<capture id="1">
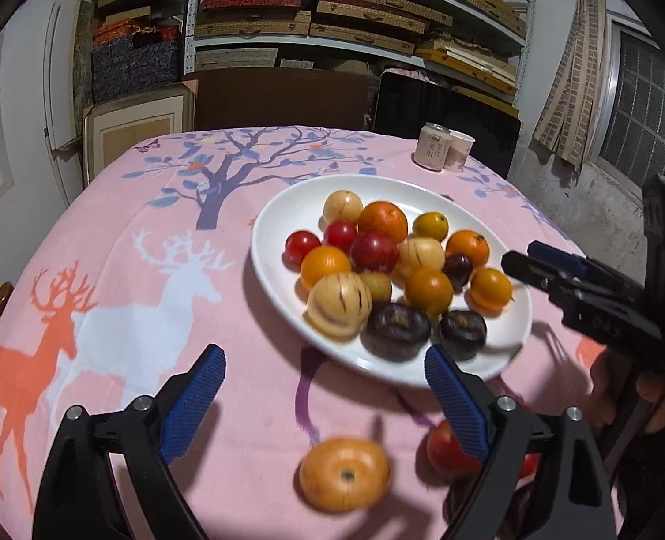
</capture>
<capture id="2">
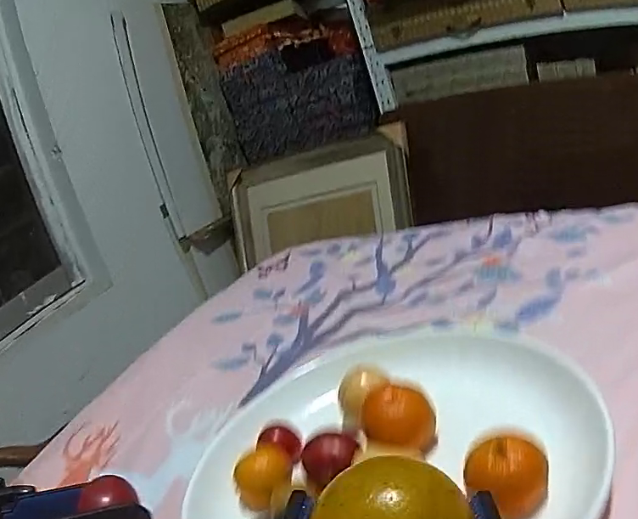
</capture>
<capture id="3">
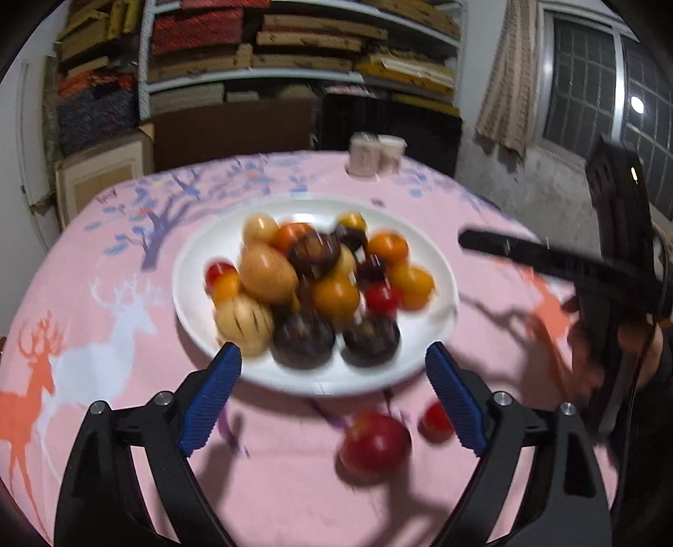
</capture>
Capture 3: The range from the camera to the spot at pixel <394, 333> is 17.4 centimetres.
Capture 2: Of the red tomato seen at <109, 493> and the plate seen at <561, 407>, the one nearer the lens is the red tomato.
